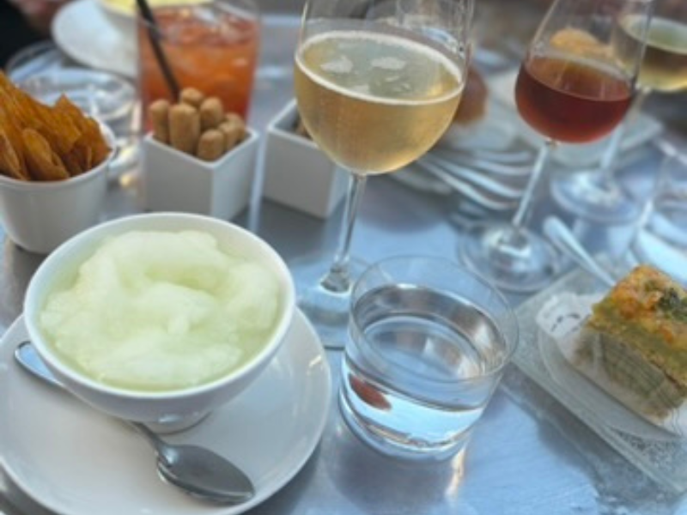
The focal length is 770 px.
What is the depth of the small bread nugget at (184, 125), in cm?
63.1
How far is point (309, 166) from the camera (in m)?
0.704
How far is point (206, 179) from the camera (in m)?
0.656
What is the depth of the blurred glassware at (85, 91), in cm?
80.4
